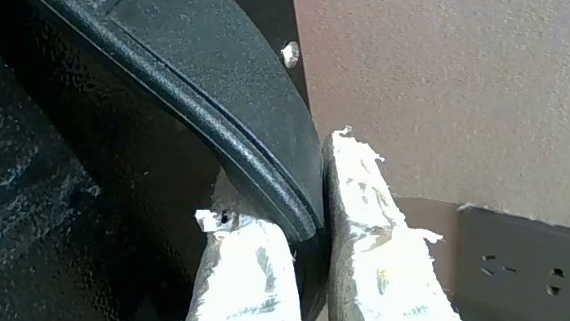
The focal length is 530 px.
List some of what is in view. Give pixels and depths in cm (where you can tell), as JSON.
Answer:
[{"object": "wall socket", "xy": [527, 287], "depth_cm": 39.0}, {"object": "case handle", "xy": [189, 42]}]

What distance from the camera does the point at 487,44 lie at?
0.314 meters

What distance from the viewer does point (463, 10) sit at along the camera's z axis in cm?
31.0

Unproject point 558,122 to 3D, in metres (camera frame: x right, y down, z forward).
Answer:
(0.162, -0.022, 0.321)

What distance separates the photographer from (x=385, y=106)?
0.366m

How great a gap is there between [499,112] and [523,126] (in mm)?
16

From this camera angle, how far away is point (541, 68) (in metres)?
0.308

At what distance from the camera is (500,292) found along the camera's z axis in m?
0.404

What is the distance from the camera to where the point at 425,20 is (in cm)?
32.2

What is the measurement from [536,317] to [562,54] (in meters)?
0.207

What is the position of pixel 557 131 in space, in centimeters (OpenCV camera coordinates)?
(16.3, -1.7, 32.4)

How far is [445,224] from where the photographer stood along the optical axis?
395 millimetres

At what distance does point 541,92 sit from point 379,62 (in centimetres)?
9.8

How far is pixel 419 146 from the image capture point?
0.371 metres
